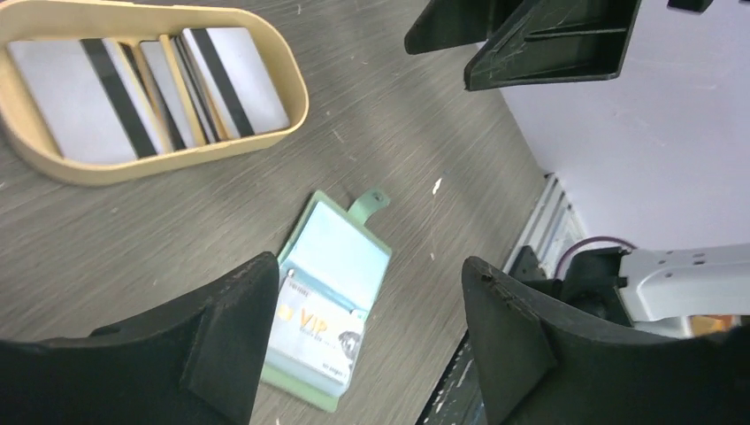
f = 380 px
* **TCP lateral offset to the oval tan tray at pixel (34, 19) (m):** 0.192 left
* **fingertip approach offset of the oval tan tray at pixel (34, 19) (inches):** 5.6
